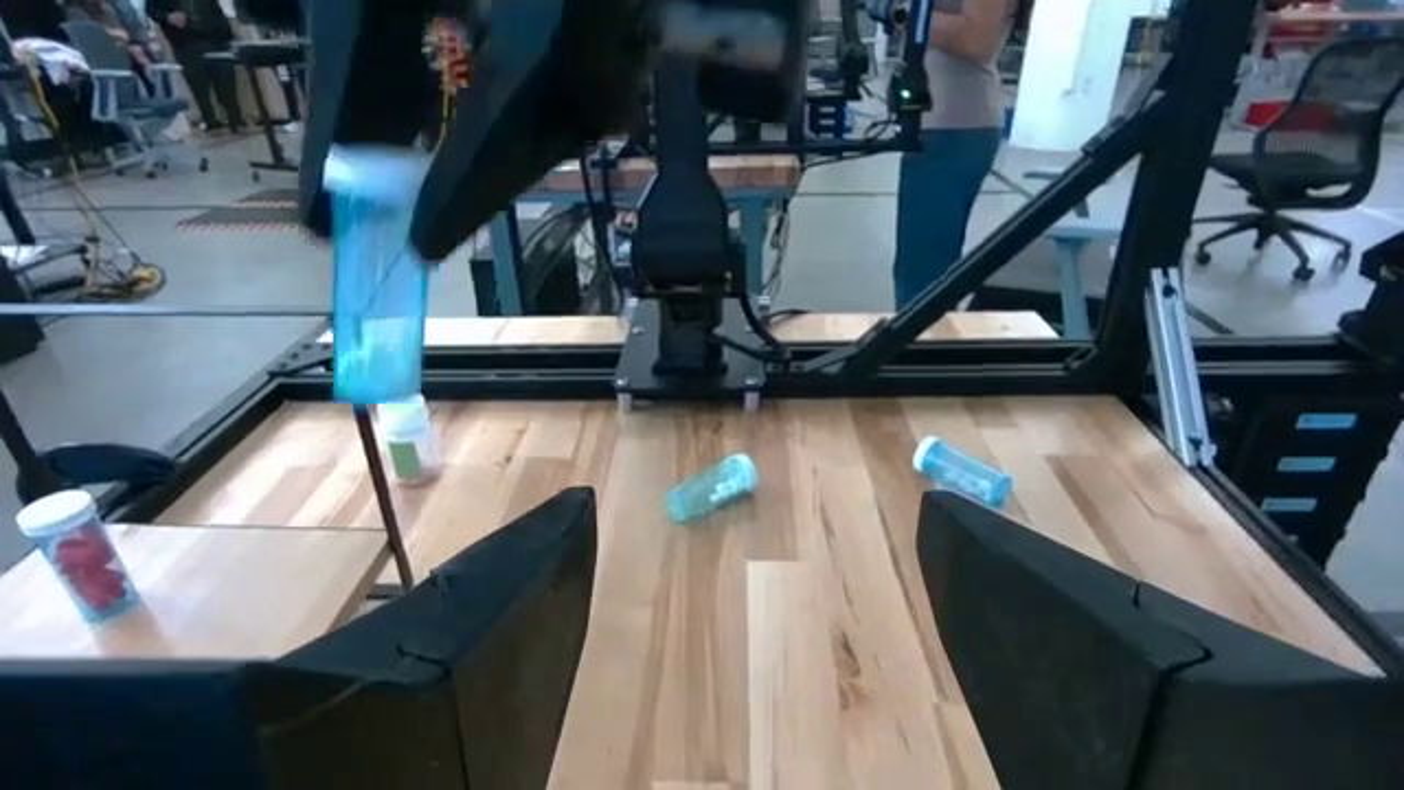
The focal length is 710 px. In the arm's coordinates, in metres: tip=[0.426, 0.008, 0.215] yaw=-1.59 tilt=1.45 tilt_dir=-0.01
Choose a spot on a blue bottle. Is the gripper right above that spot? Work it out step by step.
Blue bottle: at (957, 472)
Going straight down, the gripper lands: below the image
Gap right in the image ≈ 0.151 m
Gap up in the image ≈ 0.322 m
Image right, in the arm's axes = (cos(yaw), sin(yaw)) = (cos(-1.59), sin(-1.59)) = (-0.019, -1.000)
Image up, in the arm's axes = (-sin(yaw), cos(yaw)) = (1.000, -0.019)
Move = gap right × image right + gap up × image up = 0.151 × (-0.019, -1.000) + 0.322 × (1.000, -0.019) = (0.319, -0.157) m
Goal = tip + move = (0.426, 0.008) + (0.319, -0.157) = (0.745, -0.149) m
Distance to move = √(0.319² + (-0.157)²) = 0.356 m
Lined up (within 0.02 m)? 0.356 ≥ 0.02, so no
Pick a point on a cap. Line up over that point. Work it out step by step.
Cap: at (66, 508)
Going straight down, the gripper lands: below the image
Gap right in the image ≈ -0.312 m
Gap up in the image ≈ 0.178 m
Image right, in the arm's axes = (cos(yaw), sin(yaw)) = (cos(-1.59), sin(-1.59)) = (-0.019, -1.000)
Image up, in the arm's axes = (-sin(yaw), cos(yaw)) = (1.000, -0.019)
Move = gap right × image right + gap up × image up = -0.312 × (-0.019, -1.000) + 0.178 × (1.000, -0.019) = (0.184, 0.309) m
Goal = tip + move = (0.426, 0.008) + (0.184, 0.309) = (0.610, 0.317) m
Distance to move = √(0.184² + 0.309²) = 0.360 m
Lined up already (within 0.02 m)? 0.360 ≥ 0.02, so no
